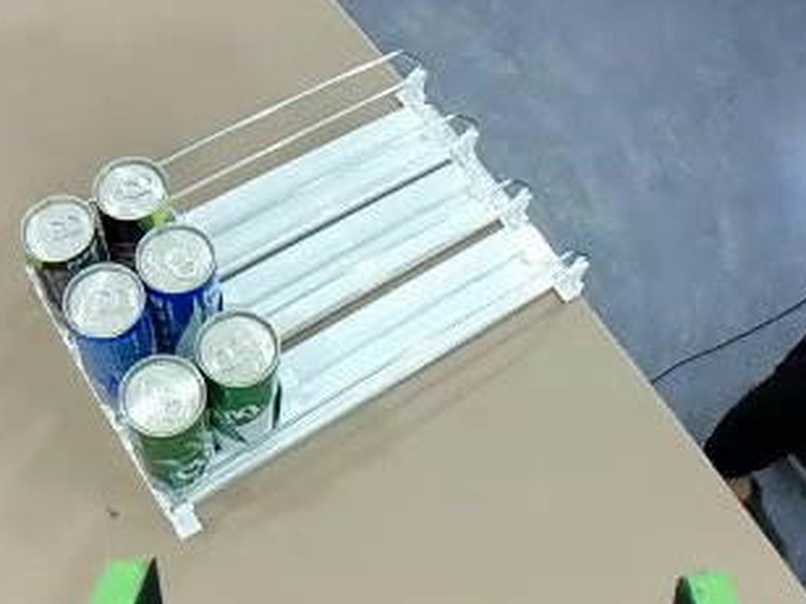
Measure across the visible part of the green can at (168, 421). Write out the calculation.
Real size ≈ 4.9 cm
Endpoints: (126, 428), (206, 416)
Size in pixels = √((206 - 126)² + (428 - 416)²) = 81 px
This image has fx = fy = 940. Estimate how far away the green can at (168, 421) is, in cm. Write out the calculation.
Distance from the camera = focal length · real size / size in pixels = 940 · 4.9 / 81 = 56.9 cm
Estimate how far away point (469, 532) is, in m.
0.676
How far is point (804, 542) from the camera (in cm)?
168.0
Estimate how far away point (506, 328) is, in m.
0.750
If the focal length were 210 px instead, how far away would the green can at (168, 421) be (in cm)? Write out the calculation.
Distance from the camera = focal length · real size / size in pixels = 210 · 4.9 / 81 = 12.7 cm
